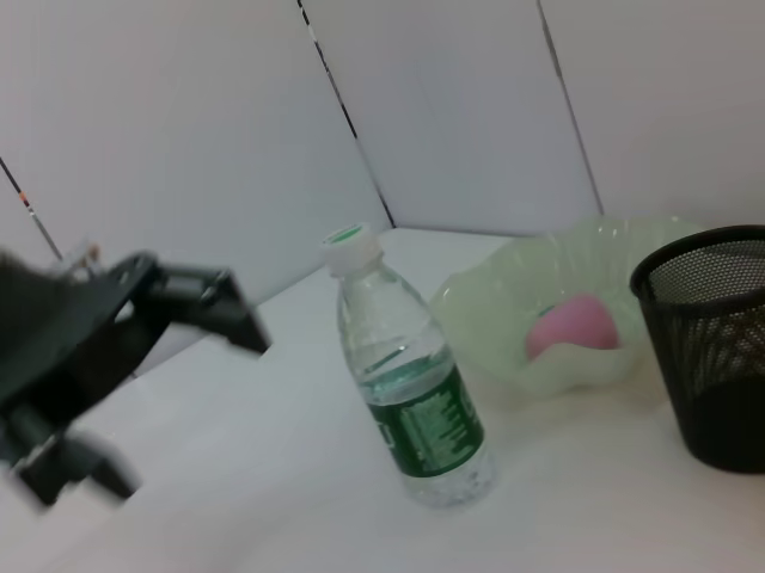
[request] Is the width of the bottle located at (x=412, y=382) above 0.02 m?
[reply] Yes.
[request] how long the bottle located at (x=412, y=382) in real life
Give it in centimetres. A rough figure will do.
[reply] Around 18 cm.
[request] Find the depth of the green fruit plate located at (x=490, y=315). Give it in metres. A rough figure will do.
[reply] Around 0.59 m.
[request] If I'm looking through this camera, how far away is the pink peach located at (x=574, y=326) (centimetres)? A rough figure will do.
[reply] Around 49 cm.
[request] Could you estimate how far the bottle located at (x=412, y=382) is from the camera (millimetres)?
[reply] Around 406 mm.
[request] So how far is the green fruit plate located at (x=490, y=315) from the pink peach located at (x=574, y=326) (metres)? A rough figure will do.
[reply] Around 0.11 m.
